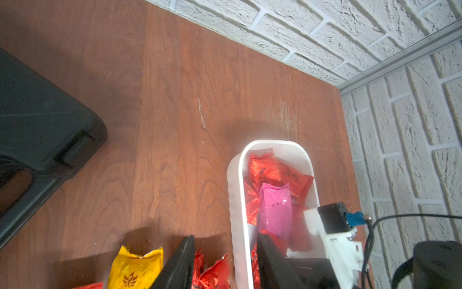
**Question:** The gripper needs to line up with the yellow bag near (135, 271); what side-to-side move does that take? Report lengths in cm. Roughly is fine.
**Answer:** left 10 centimetres

**Question:** The gripper needs to line up with the black tool case near (53, 134); what side-to-side move does that take? Report lengths in cm. Roughly is fine.
**Answer:** left 16 centimetres

**Question:** In the tool frame, what's the up-or-down component of the offset to the black tool case near (53, 134) from the tool axis? Report lengths in cm. Roughly is fine.
**Answer:** up 3 centimetres

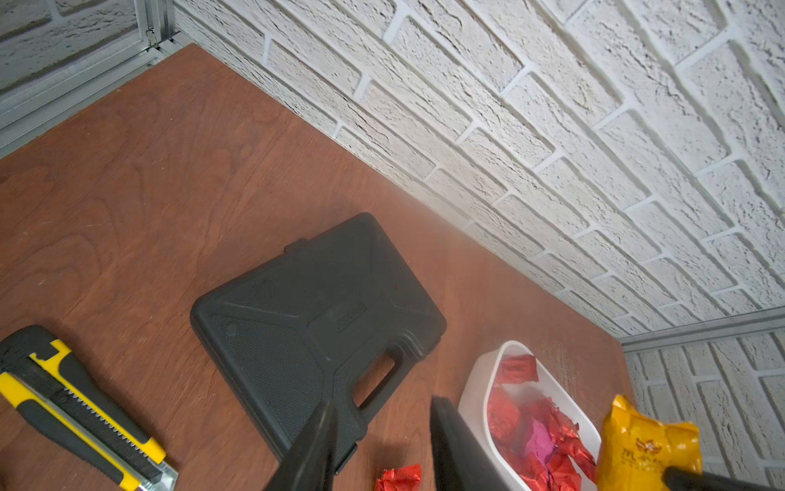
**Question:** The gripper needs to line up with the yellow tea bag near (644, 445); what side-to-side move does that take? Report lengths in cm. Roughly is fine.
**Answer:** right 26 centimetres

**Question:** The gripper needs to line up with the black tool case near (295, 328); what side-to-side move does that take? Report lengths in cm. Roughly is fine.
**Answer:** left 9 centimetres

**Question:** In the tool frame, what's the up-or-down component of the offset to the yellow tea bag from the tool axis? Report lengths in cm. Roughly is fine.
**Answer:** down 19 centimetres

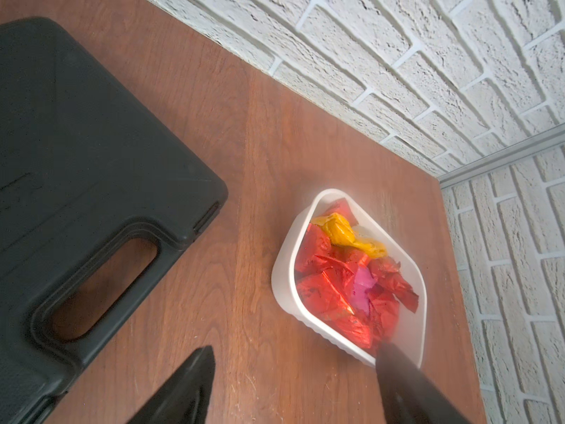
**Question:** The gripper needs to line up with the black tool case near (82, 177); what side-to-side move does that take? Report lengths in cm. Roughly is fine.
**Answer:** left 15 centimetres

**Question:** The gripper needs to line up with the white storage box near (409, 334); what side-to-side move does that take? Report lengths in cm. Roughly is fine.
**Answer:** right 17 centimetres

**Question:** In the tool frame, what's the up-or-down component of the offset to the black tool case from the tool axis? Report lengths in cm. Roughly is fine.
**Answer:** up 4 centimetres

